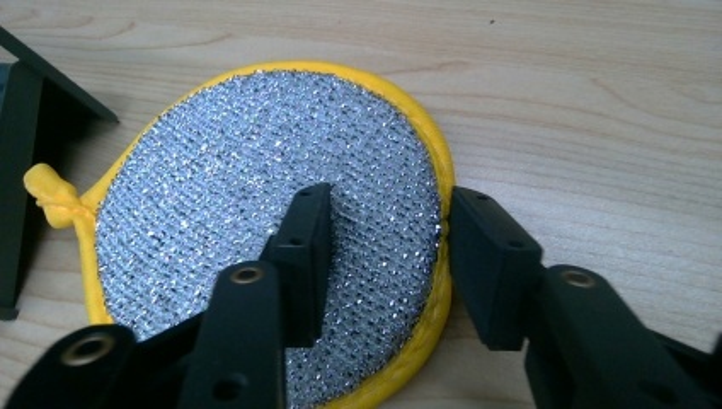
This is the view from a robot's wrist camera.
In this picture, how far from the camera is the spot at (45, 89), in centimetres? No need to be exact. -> 15 centimetres
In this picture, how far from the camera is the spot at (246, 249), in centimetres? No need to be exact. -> 10 centimetres
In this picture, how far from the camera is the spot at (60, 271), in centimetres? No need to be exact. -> 15 centimetres
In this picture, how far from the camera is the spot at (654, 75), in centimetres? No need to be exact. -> 13 centimetres
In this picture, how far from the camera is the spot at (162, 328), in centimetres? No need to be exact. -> 10 centimetres
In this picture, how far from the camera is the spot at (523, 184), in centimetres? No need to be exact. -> 12 centimetres
